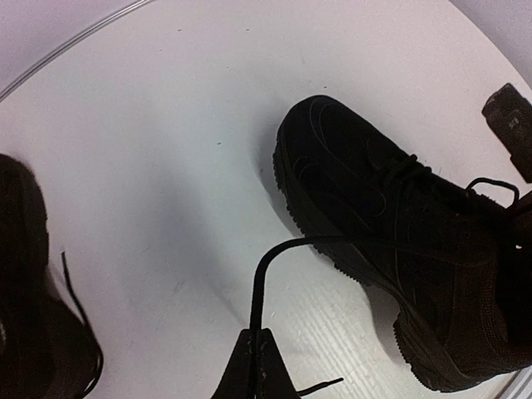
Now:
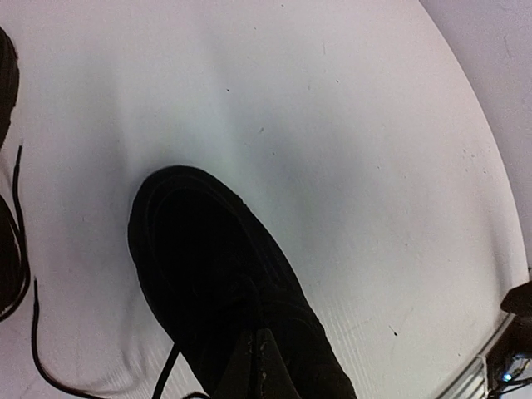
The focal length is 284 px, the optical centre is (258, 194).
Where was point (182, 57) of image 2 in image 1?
[170, 126]
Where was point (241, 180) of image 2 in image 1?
[256, 227]
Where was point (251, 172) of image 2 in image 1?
[263, 216]
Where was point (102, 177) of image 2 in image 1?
[135, 260]
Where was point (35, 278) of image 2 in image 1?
[106, 354]
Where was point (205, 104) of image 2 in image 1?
[203, 164]
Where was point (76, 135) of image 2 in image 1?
[103, 230]
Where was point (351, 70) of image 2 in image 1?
[339, 67]
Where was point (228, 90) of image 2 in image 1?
[220, 142]
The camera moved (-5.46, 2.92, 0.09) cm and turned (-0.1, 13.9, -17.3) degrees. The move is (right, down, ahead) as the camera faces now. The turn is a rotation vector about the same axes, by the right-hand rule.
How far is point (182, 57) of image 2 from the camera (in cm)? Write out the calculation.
In image 1: (170, 126)
Lens distortion: too large to triangulate
Depth ≈ 24.9 cm
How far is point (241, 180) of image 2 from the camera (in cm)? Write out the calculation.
In image 1: (256, 227)
Lens distortion: small
Corrected for the turn = (256, 227) rotated by (0.1, -13.9, 17.3) degrees = (176, 215)
Disparity in x = 176 - 241 = -65 px
Pixels from centre = 176 - 258 = -82 px
Depth = (focal length * move right - pixels from centre * move ahead) / disparity = (284 * (-5.46) - (-82) * 0.09) / (-65) = (-1550.64 - (-7.38)) / (-65) = -1543.26 / (-65) = 23.7 cm
